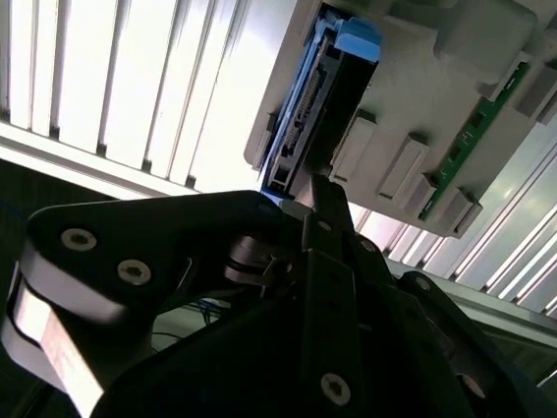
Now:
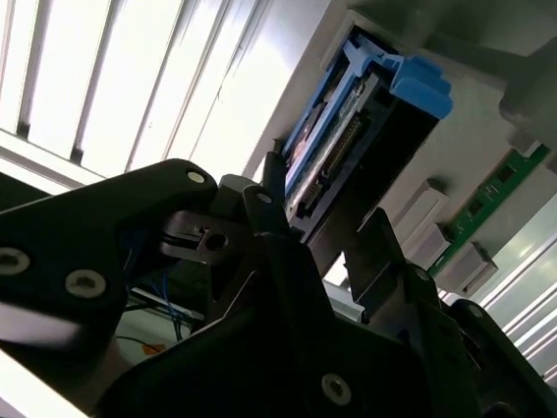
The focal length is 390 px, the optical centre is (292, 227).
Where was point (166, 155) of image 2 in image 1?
[178, 139]
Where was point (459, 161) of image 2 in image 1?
[435, 114]
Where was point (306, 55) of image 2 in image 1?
[287, 35]
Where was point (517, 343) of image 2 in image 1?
[514, 282]
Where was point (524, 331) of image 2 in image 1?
[520, 268]
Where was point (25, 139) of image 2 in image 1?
[56, 140]
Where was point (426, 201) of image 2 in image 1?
[410, 153]
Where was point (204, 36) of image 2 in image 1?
[198, 31]
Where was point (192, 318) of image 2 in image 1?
[219, 307]
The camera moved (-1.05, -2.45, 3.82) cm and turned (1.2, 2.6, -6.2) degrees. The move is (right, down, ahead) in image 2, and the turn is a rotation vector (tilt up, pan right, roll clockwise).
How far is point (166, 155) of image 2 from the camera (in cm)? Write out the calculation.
Same point in image 1: (178, 139)
Lens distortion: small
Without the rotation = (178, 139) rotated by (-1.2, -2.6, 6.2) degrees = (169, 134)
Disparity in y = 134 − 155 = -21 px
Pixels from centre = 134 − 227 = -93 px
Depth = (focal length × move down − pixels from centre × move ahead) / disparity = (390 × (-2.45) − (-93) × 3.82) / (-21) = (-955.5 − (-355.26)) / (-21) = -600.24 / (-21) = 28.6 cm
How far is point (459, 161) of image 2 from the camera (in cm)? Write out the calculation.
Same point in image 1: (435, 114)
Lens distortion: small
Without the rotation = (435, 114) rotated by (-1.2, -2.6, 6.2) degrees = (425, 139)
Disparity in x = 425 − 459 = -34 px
Pixels from centre = 425 − 292 = 133 px
Depth = (focal length × move right − pixels from centre × move ahead) / disparity = (390 × (-1.05) − 133 × 3.82) / (-34) = (-409.5 − 508.06) / (-34) = -917.56 / (-34) = 27.0 cm
